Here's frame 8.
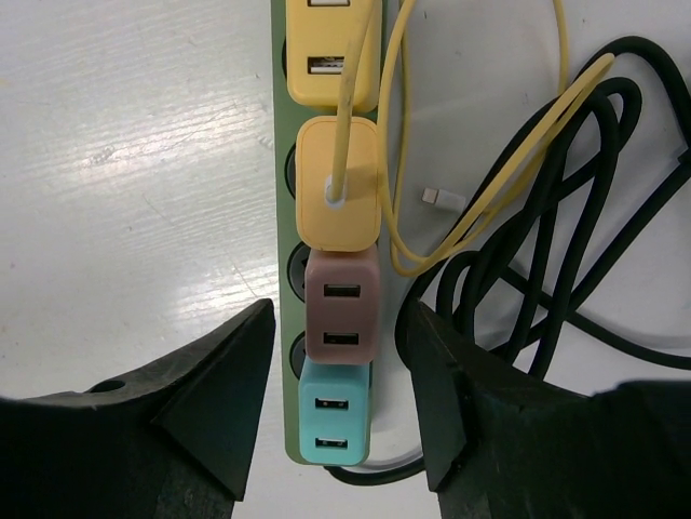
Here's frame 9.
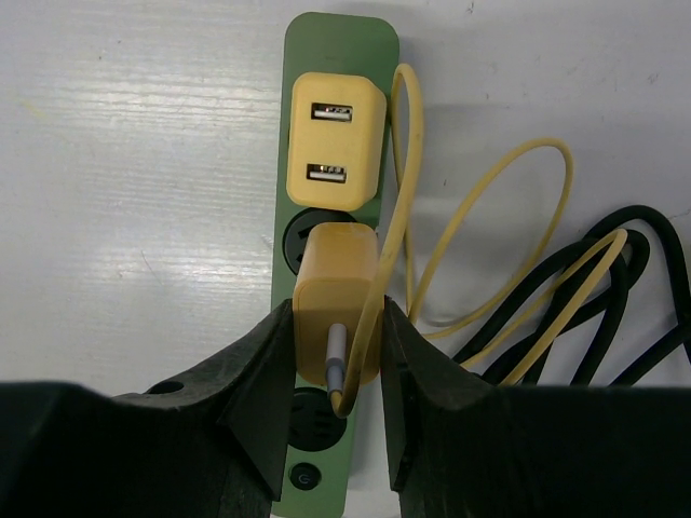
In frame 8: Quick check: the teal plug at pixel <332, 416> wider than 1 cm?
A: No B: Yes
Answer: B: Yes
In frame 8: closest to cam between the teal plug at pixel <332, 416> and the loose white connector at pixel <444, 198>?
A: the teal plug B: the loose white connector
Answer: A: the teal plug
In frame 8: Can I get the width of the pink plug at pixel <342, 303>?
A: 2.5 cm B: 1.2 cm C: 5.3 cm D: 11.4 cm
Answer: A: 2.5 cm
